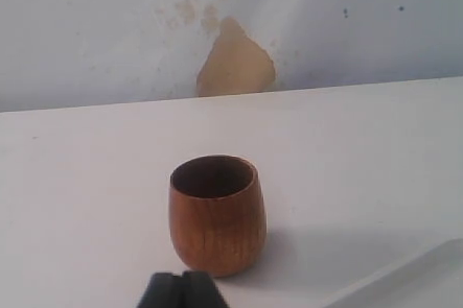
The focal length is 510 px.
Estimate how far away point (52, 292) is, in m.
0.41
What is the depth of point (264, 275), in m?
0.40
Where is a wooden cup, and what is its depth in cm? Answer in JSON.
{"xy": [216, 203], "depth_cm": 35.6}
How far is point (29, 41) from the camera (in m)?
0.72
